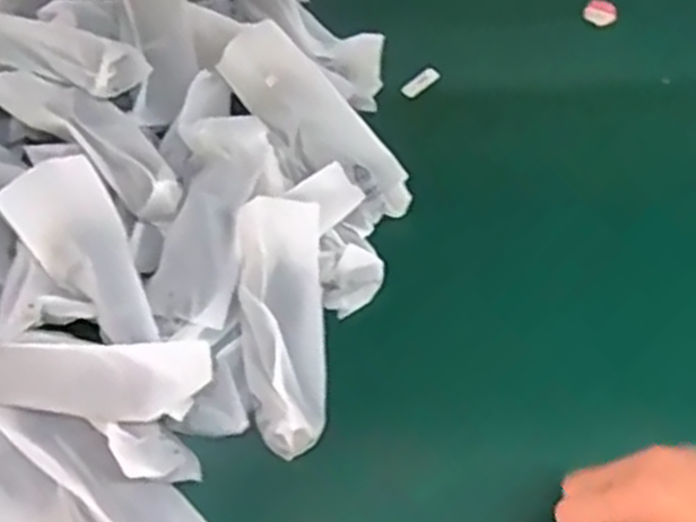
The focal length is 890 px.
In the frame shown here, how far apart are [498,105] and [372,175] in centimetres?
13.7

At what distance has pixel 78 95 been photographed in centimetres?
57.9

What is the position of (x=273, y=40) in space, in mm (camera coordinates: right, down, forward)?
(-48, -144, 582)

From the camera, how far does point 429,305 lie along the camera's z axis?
27.33 inches

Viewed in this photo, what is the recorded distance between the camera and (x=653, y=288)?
0.660 meters

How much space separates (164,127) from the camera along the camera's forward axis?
1.991 ft

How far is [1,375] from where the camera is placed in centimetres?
51.0

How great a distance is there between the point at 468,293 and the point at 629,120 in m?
0.177

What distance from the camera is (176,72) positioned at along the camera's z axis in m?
0.610

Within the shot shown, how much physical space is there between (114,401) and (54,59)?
0.229 meters

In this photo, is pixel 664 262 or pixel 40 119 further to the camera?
pixel 664 262

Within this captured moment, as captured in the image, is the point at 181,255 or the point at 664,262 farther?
the point at 664,262

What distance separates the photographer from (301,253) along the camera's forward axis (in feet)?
1.764

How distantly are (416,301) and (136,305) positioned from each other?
0.800 feet

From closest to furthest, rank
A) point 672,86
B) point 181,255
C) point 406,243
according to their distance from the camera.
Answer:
point 181,255
point 672,86
point 406,243

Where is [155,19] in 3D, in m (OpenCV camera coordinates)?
(-0.130, -0.163, 0.610)

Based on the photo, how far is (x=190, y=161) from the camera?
58.7 centimetres

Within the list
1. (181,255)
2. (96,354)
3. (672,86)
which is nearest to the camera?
(96,354)

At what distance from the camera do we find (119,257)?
1.755ft

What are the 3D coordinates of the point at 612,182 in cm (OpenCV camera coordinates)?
(19.7, -5.9, 65.6)

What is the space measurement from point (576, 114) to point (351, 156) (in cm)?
18.3

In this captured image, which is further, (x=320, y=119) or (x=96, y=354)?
(x=320, y=119)

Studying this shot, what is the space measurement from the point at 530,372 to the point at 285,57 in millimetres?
304
